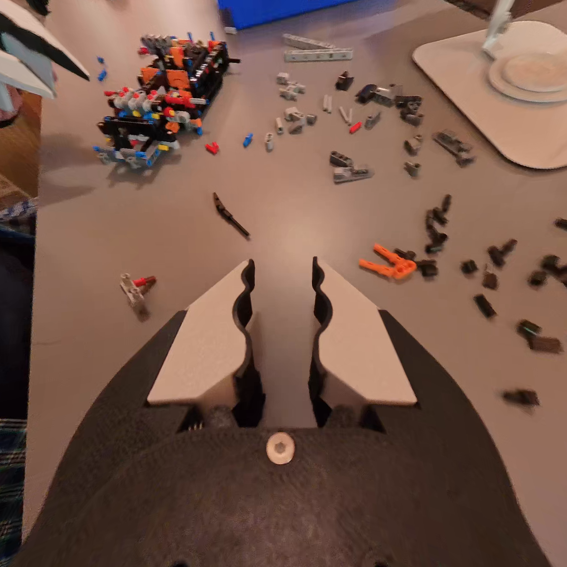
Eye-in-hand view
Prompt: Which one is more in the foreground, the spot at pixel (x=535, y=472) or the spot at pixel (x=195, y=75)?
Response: the spot at pixel (x=535, y=472)

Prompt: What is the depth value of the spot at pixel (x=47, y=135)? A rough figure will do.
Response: approximately 0.29 meters

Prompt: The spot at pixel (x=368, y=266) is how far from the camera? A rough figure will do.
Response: approximately 0.18 meters

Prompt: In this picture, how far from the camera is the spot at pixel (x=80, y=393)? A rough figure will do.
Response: approximately 0.16 meters

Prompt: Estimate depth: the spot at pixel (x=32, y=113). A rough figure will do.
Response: approximately 0.53 meters

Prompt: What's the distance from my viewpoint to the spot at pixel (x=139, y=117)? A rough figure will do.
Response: approximately 0.24 meters

